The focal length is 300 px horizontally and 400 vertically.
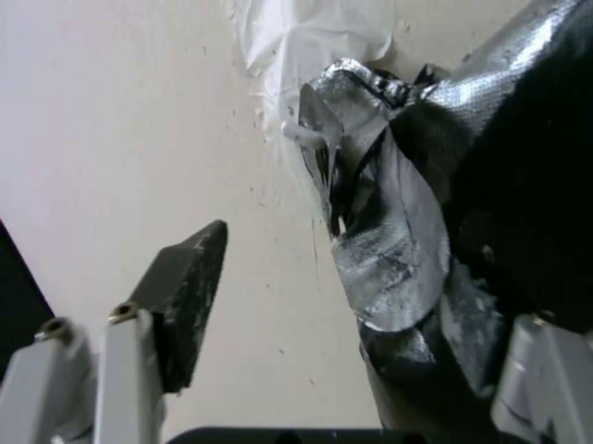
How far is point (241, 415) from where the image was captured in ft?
1.25
